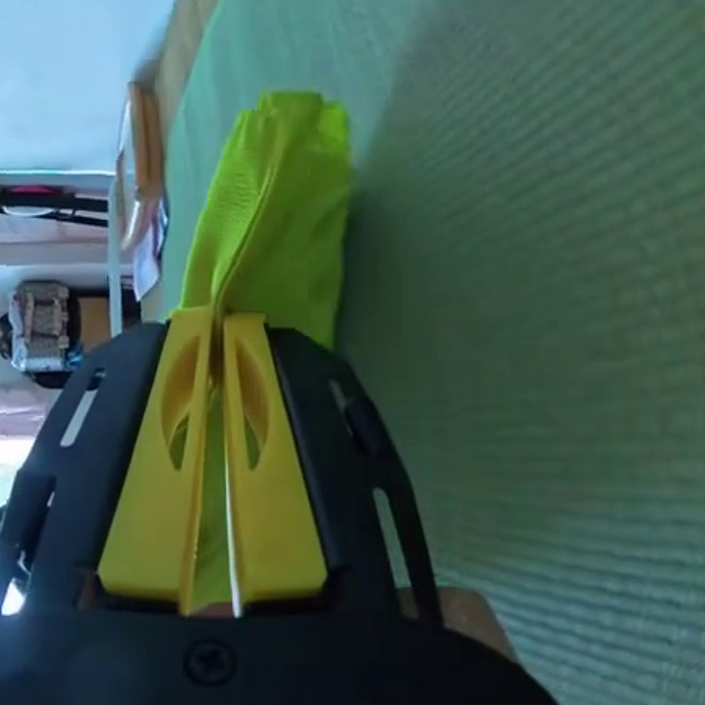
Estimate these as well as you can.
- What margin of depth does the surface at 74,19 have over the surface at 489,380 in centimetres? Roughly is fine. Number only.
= 65
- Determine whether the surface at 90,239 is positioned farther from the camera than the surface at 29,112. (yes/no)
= Yes.
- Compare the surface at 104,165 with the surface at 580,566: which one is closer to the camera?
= surface at 580,566
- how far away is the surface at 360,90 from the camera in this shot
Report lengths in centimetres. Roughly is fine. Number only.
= 41
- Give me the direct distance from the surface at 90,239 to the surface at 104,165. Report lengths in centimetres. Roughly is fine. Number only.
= 126
